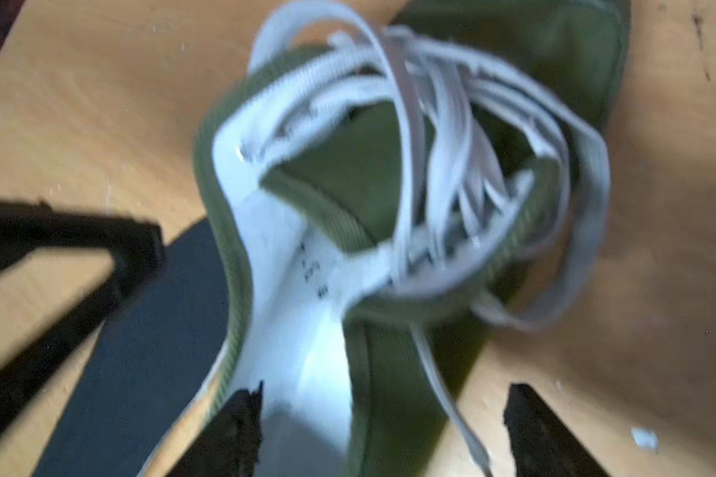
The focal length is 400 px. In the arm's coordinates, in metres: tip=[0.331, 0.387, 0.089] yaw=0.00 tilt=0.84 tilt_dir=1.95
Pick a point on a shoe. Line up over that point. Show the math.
Shoe: pixel (529, 2)
Going straight down, the gripper lands at: (442, 370)
Gap right in the picture ≈ 0.047 m
Gap up in the picture ≈ 0.135 m
Picture right, in the arm's axes = (cos(yaw), sin(yaw)) = (cos(0.00), sin(0.00)) = (1.000, 0.000)
Picture up, in the arm's axes = (-sin(yaw), cos(yaw)) = (0.000, 1.000)
Move = gap right × picture right + gap up × picture up = 0.047 × (1.000, 0.000) + 0.135 × (0.000, 1.000) = (0.047, 0.135) m
Goal = tip + move = (0.331, 0.387) + (0.047, 0.135) = (0.378, 0.522) m
Length of the move = √(0.047² + 0.135²) = 0.143 m
Lined up before the move (within 0.02 m)? 0.143 ≥ 0.02, so no
